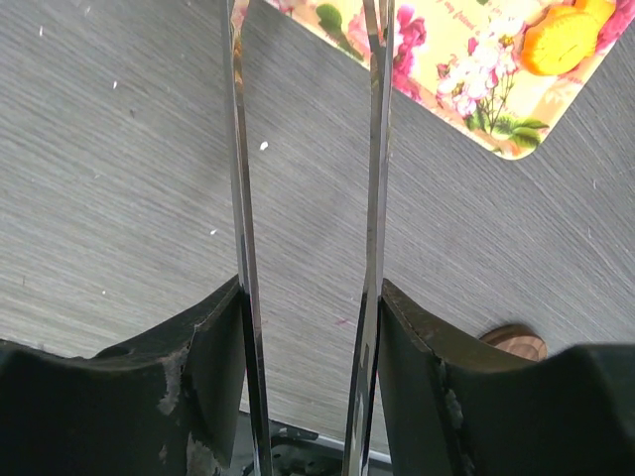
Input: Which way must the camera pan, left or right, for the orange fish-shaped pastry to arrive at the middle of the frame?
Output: Right
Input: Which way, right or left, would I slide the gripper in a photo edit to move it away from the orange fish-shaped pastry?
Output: Left
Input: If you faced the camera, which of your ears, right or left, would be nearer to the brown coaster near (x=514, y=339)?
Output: Left
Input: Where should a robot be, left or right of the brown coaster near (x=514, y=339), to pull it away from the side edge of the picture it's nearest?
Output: Left
